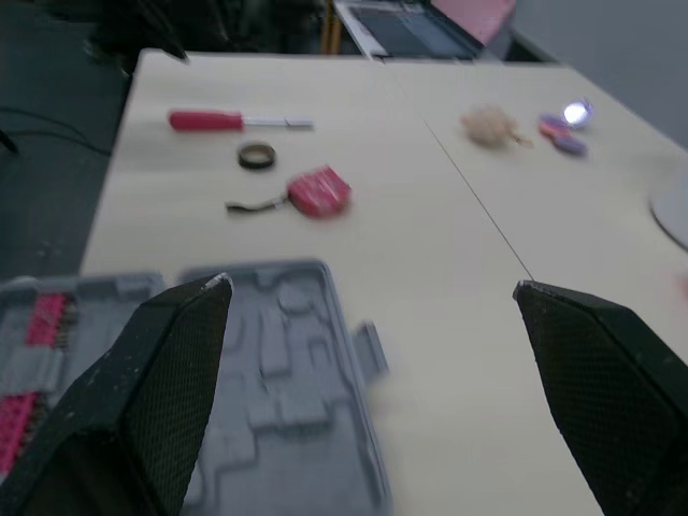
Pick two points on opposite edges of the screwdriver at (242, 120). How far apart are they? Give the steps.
Real span ≈ 17.2 cm
Endpoints: (169, 120), (311, 120)
Apparent span = 311 − 169 = 142 px
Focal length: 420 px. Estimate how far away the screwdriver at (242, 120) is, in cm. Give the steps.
Depth = focal length × real span ÷ apparent span = 420 × 17.2 ÷ 142 = 50.9 cm
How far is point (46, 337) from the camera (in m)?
0.28
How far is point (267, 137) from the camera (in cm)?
51.5
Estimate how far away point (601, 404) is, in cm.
7.1
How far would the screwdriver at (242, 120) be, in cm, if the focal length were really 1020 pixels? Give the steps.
Depth = focal length × real span ÷ apparent span = 1020 × 17.2 ÷ 142 = 123.5 cm
